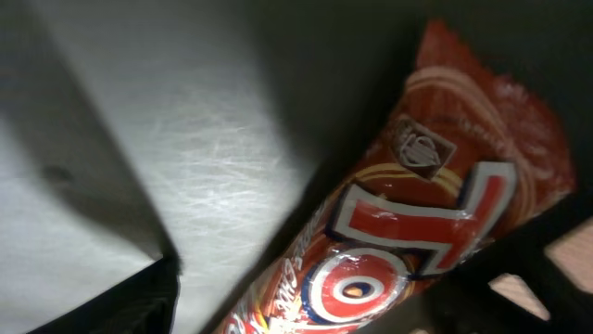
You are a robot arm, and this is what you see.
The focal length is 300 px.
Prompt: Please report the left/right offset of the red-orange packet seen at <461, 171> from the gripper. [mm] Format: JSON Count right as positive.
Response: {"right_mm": 31}

